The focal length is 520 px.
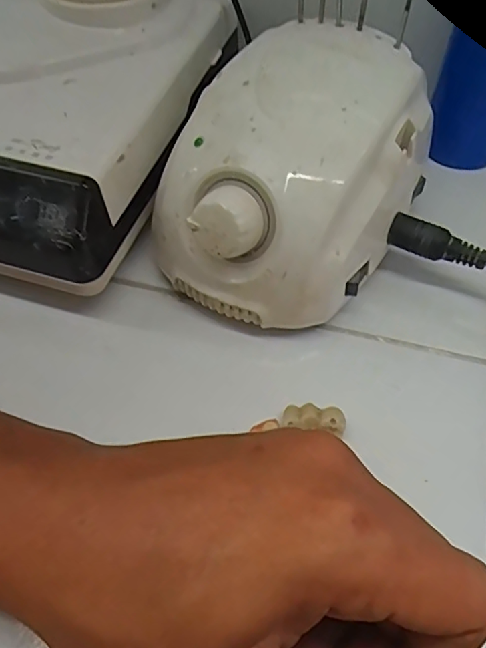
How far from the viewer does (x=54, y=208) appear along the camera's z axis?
8.49 inches

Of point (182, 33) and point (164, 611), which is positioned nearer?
point (164, 611)

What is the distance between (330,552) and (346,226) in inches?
5.30

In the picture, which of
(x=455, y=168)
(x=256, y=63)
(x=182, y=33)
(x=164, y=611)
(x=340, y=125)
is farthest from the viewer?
(x=455, y=168)

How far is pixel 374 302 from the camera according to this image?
264 mm

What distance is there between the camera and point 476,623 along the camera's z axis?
0.453 feet

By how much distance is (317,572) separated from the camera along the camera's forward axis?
0.415 feet

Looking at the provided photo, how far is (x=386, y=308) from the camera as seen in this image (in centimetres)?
26.6

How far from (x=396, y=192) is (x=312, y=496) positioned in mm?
156

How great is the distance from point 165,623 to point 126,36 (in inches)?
10.49

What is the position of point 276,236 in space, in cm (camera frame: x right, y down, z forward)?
(1.4, -3.6, 21.5)

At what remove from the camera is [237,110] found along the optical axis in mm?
222

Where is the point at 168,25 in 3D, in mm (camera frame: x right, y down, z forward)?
(-40, -159, 275)

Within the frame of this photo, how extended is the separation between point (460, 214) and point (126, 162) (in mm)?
210

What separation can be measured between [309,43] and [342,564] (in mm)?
223

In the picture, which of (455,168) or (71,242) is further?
(455,168)

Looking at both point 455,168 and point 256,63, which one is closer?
point 256,63

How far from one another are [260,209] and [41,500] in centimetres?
13.2

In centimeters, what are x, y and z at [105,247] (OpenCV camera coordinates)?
(-6.2, -3.4, 23.4)

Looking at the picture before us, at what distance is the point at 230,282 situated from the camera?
22.9 cm

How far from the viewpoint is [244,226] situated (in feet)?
0.67

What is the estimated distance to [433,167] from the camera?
31.1 cm

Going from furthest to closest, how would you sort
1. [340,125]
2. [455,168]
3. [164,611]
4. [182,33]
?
[455,168]
[182,33]
[340,125]
[164,611]
